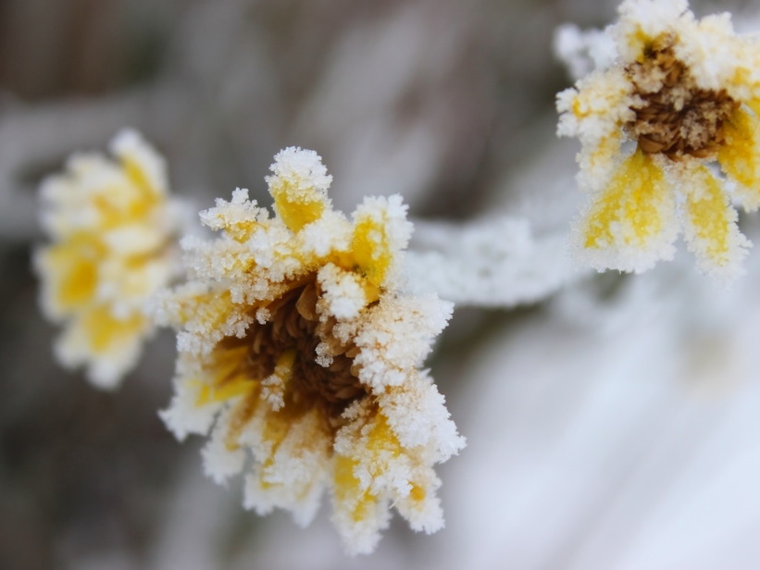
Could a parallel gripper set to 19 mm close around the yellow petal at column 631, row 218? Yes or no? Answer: Yes.
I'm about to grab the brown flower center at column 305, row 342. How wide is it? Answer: About 13 mm across.
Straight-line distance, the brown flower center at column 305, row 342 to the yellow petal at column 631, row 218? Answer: About 34 mm, straight-line.
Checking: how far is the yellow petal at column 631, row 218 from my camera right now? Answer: It's 100 mm away.
